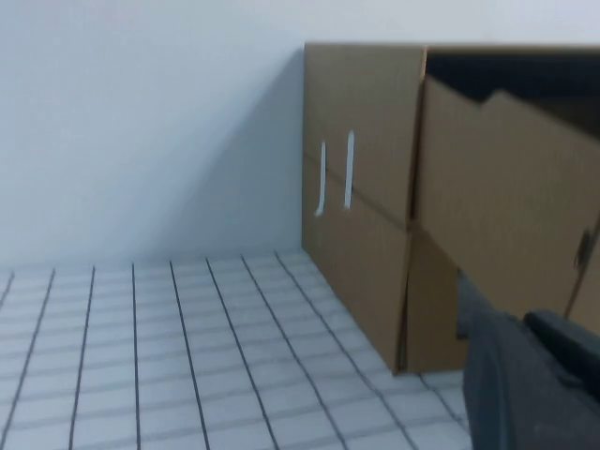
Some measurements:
Query: Give the pixel coordinates of the plain white wall.
Result: (142, 123)
Query: What's the 3D distance the spot at pixel (572, 292) to the spot at pixel (530, 149)?
Result: 0.073 m
